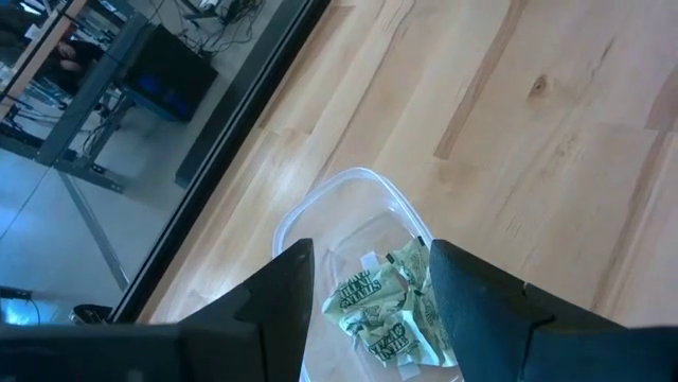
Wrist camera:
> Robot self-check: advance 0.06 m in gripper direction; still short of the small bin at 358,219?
Yes
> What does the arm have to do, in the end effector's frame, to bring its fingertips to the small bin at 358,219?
0.002 m to the right, 0.049 m down, 0.137 m forward
